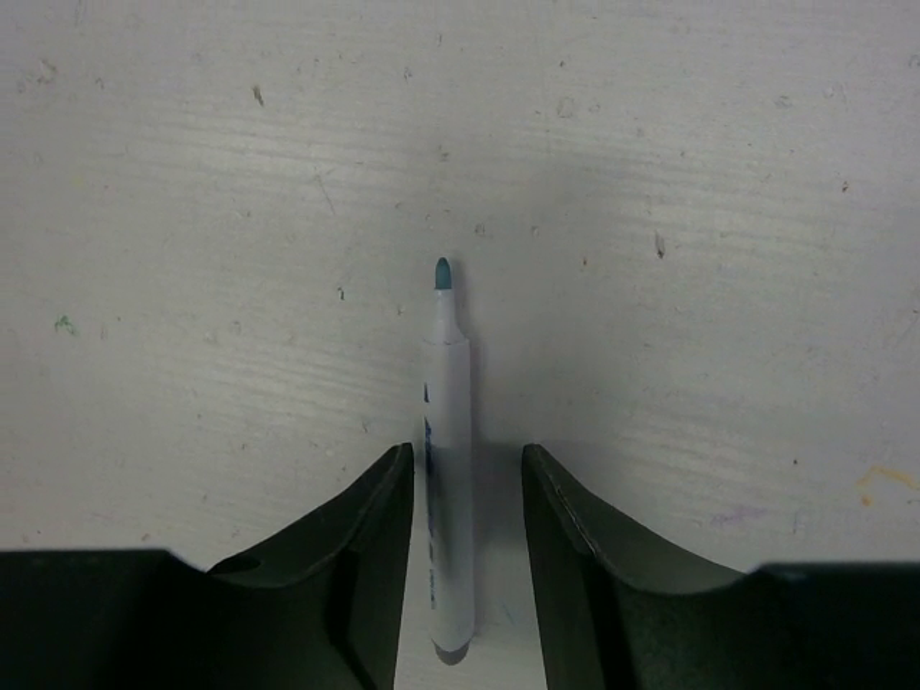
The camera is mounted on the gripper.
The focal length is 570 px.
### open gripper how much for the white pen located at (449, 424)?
Looks like 12 mm.

